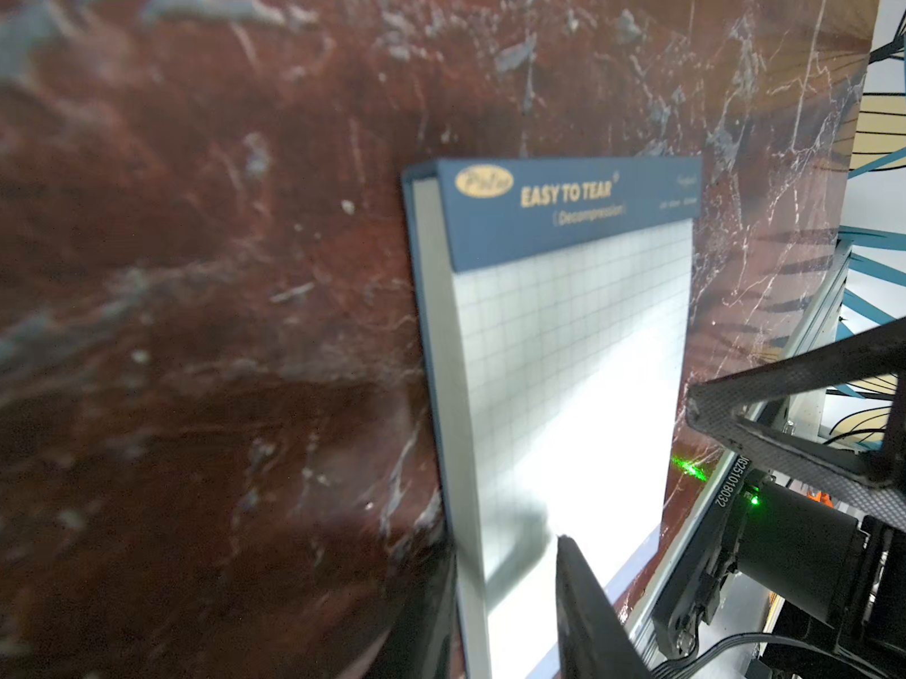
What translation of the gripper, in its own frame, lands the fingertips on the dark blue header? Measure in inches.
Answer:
right: 0.1, then up: 3.0, then forward: 0.6
